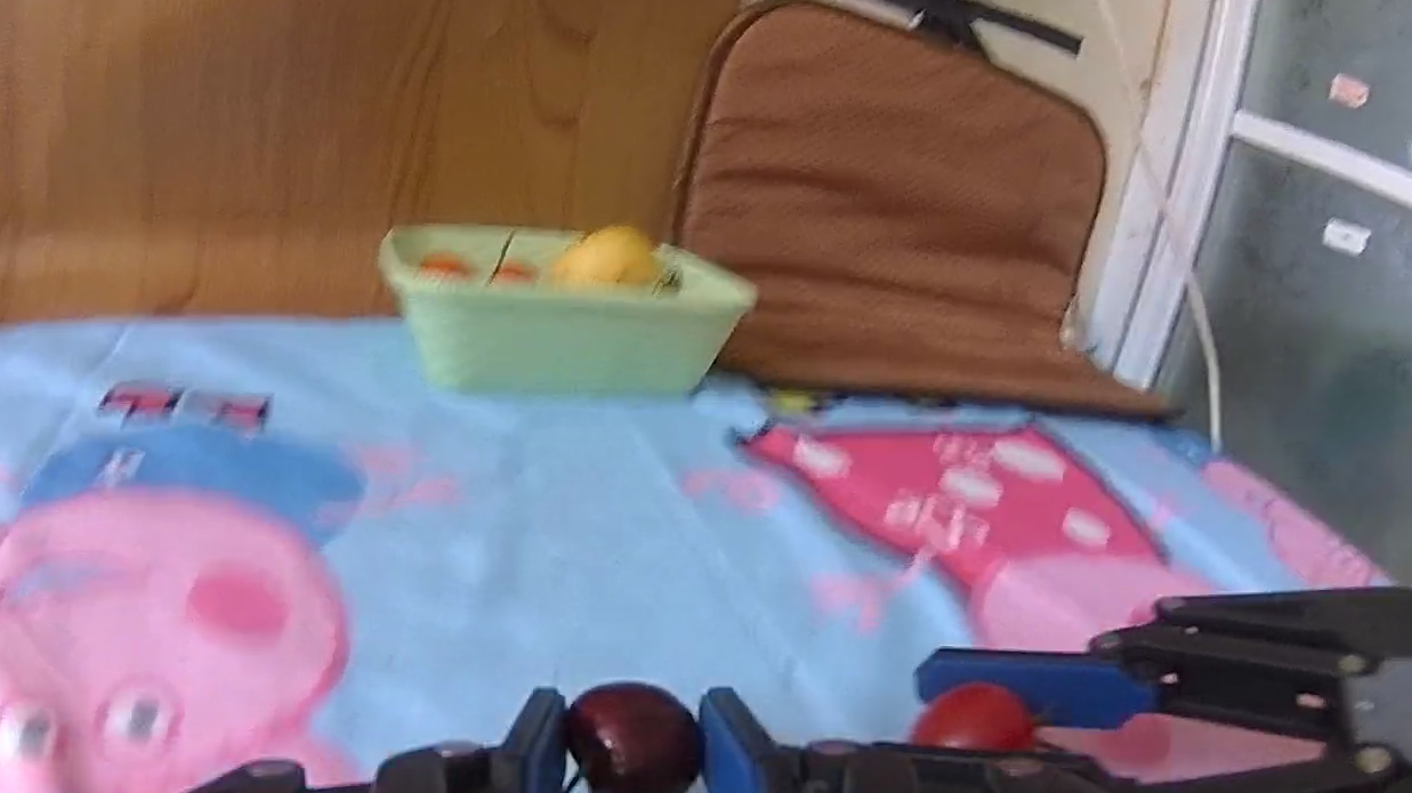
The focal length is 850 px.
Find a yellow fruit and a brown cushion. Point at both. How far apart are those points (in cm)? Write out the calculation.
Yellow fruit: pixel (614, 255), depth ≈ 44.8 cm
Brown cushion: pixel (906, 199), depth ≈ 55.6 cm
Difference across the image ≈ 21.8 cm
Depth difference = 55.6 - 44.8 = 10.8 cm
Total distance = √(difference across the image² + depth difference²) = √(21.8² + 10.8²) = 24.3 cm
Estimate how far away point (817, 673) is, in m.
0.238
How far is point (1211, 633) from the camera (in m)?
0.179
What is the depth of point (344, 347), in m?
0.399
